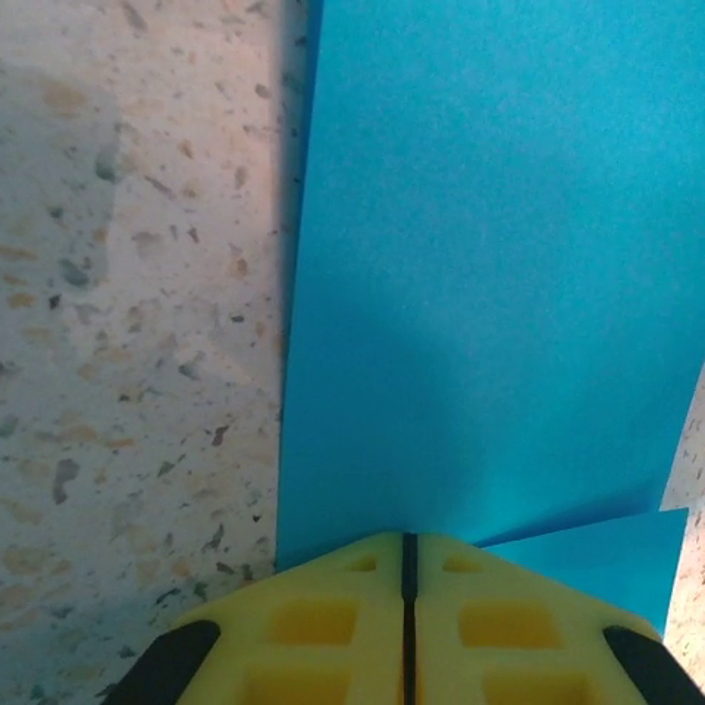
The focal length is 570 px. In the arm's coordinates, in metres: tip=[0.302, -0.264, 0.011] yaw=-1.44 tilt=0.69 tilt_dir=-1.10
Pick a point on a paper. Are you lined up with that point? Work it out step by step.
Paper: at (520, 250)
Going straight down, the gripper lands at: (402, 555)
Error right in the picture ≈ 0.023 m
Error up in the picture ≈ 0.048 m
Picture right, in the arm's axes = (cos(yaw), sin(yaw)) = (cos(-1.44), sin(-1.44)) = (0.130, -0.991)
Picture up, in the arm's axes = (-sin(yaw), cos(yaw)) = (0.991, 0.130)
Move = error right · picture right + error up · picture up = 0.023 · (0.130, -0.991) + 0.048 · (0.991, 0.130) = (0.051, -0.017) m
Target = tip + move = (0.302, -0.264) + (0.051, -0.017) = (0.353, -0.281) m
Distance to move = √(0.051² + (-0.017)²) = 0.054 m
Lined up (within 0.02 m)? 0.054 ≥ 0.02, so no
